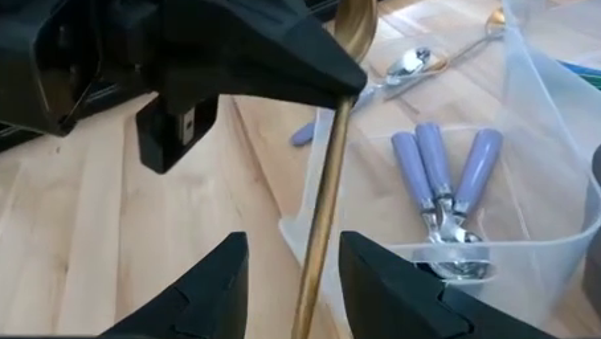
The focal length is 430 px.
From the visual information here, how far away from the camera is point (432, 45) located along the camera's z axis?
46.5cm

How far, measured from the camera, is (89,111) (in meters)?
0.547

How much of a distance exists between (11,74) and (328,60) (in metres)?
0.112

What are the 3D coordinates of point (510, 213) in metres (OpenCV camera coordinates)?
(0.133, 0.028, 0.288)

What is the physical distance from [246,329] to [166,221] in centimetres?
13.5

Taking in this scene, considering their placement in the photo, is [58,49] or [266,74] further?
[266,74]

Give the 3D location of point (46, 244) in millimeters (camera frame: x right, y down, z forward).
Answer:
(-233, 69, 372)

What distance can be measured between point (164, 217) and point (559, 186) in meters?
0.295

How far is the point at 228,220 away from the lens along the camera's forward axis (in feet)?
1.123

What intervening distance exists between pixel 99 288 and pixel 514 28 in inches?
14.73

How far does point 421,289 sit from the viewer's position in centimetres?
7.6

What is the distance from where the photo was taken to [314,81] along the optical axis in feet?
0.549

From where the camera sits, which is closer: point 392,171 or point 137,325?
point 137,325

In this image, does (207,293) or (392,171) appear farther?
(392,171)

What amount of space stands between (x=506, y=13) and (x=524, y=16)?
3.9cm

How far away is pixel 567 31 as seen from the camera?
1.393 ft

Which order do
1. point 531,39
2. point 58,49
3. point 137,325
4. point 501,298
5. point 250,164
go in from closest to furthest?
point 137,325
point 58,49
point 501,298
point 250,164
point 531,39

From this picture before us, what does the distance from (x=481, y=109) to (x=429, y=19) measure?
188 millimetres

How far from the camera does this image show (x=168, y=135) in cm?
22.4

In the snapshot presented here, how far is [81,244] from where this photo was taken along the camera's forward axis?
14.27 inches

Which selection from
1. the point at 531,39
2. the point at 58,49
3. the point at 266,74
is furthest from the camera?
the point at 531,39

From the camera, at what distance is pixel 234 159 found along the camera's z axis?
0.402 m

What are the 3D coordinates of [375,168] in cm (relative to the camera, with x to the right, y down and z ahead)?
(5.8, 0.0, 34.8)
